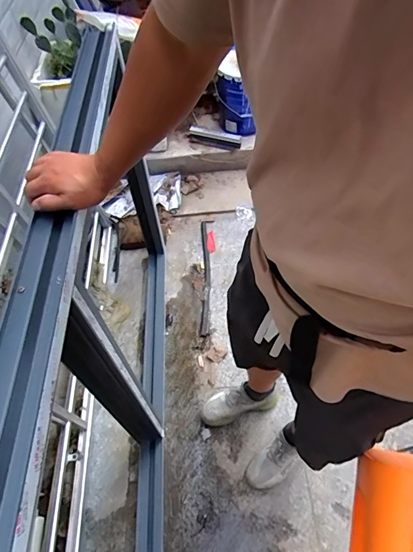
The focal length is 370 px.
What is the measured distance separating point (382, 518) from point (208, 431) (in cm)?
83.5

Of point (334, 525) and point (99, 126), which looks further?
point (334, 525)

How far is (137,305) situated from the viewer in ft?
5.422

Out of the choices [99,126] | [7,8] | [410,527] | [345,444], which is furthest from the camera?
[7,8]

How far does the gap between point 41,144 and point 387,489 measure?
147.7 cm

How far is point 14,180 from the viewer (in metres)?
1.546

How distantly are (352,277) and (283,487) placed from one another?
1.161m

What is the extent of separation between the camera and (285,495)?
1.220 m

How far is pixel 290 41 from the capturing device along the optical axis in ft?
0.830

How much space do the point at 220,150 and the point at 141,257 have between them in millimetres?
752

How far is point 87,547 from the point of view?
1.172 metres

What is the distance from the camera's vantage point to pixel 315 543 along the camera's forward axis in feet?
3.764

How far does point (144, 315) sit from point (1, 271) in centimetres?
68.4

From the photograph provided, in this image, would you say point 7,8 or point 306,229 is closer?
point 306,229

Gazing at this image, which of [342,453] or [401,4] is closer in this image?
[401,4]

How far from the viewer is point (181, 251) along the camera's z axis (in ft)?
5.952

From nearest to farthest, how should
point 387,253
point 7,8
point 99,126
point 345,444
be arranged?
point 387,253 < point 345,444 < point 99,126 < point 7,8

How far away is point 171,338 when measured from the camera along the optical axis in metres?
1.561

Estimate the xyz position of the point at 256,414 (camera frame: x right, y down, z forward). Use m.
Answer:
(0.182, 0.500, 1.359)

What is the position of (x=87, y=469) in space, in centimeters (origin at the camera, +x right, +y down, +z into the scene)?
(-40.8, 66.6, 128.9)

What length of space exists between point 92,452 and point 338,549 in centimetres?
85.1

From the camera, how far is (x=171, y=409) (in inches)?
54.37

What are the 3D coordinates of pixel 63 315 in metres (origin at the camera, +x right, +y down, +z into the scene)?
(-0.196, 0.054, 0.514)
